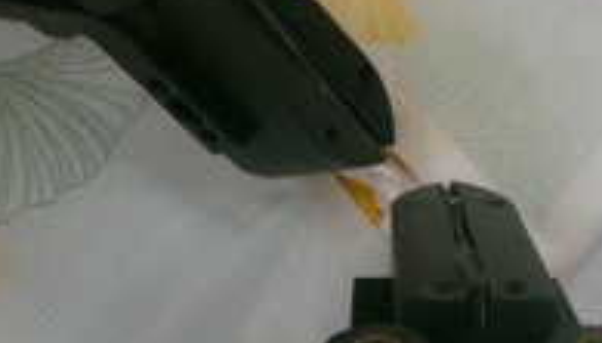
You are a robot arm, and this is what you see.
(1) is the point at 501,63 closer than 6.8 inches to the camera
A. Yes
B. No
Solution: A.
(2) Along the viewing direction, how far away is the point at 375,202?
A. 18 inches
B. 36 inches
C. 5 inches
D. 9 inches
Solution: C.
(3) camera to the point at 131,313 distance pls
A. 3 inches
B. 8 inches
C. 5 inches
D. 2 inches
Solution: C.
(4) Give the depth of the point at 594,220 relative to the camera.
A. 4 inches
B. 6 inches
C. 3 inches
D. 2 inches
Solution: A.
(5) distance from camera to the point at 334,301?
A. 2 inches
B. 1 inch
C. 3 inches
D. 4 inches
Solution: D.
